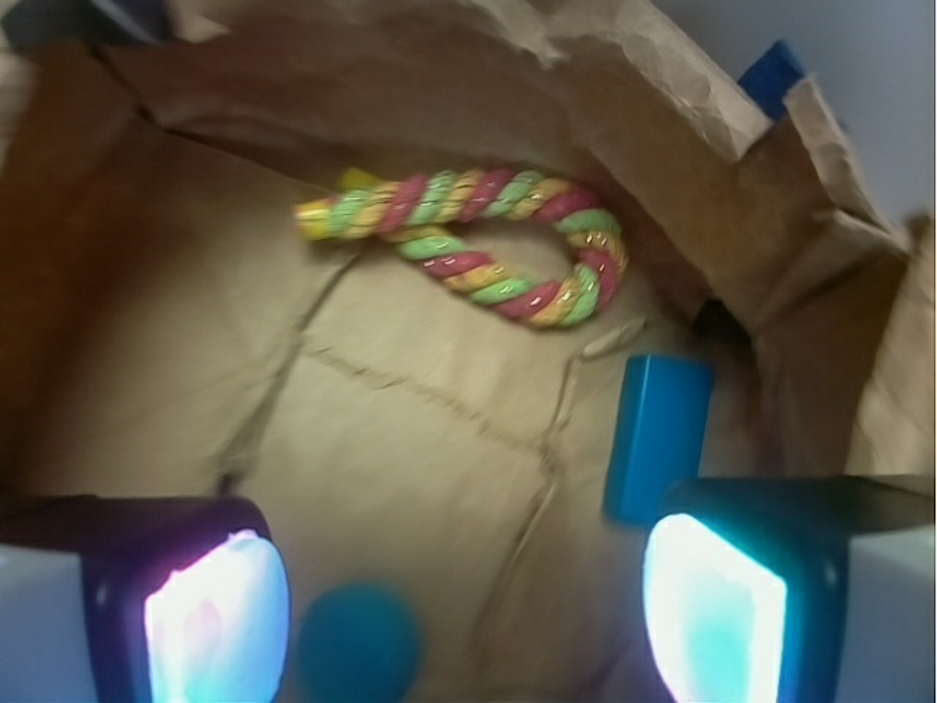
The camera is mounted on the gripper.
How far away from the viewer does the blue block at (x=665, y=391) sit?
0.182 metres
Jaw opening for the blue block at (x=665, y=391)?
0.032 metres
